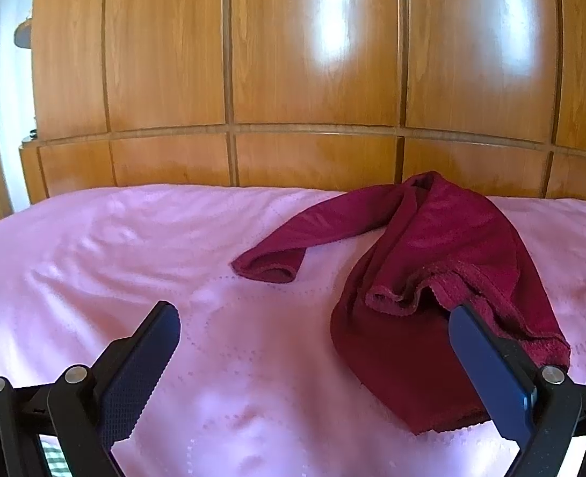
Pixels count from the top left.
nearer the camera? the spot at pixel <351, 426> or the spot at pixel <284, 344>

the spot at pixel <351, 426>

What's the additional depth of the spot at pixel <293, 225> compared with the spot at pixel <388, 424>?

250 millimetres

What's the range from the camera to the spot at pixel <399, 453>?

211 millimetres

Which is closest to the camera between the spot at pixel <101, 135> and the spot at pixel <402, 320>?

the spot at pixel <402, 320>

Say how far the spot at pixel <351, 426> is from the spot at pixel <101, 135>.

833 millimetres

I want to know how far the spot at pixel <399, 453> is from the spot at pixel <388, 424>.

30 millimetres

